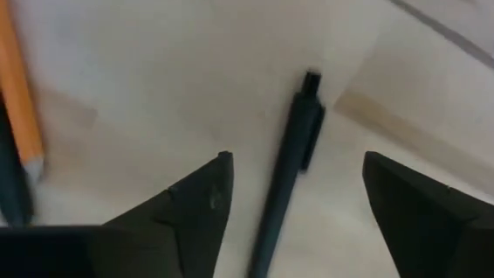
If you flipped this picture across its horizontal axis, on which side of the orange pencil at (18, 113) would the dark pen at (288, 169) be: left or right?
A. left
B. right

B

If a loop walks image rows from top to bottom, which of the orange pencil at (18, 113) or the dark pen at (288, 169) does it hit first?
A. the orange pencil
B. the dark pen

A

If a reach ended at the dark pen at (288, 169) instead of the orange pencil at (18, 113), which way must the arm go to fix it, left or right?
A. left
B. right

A

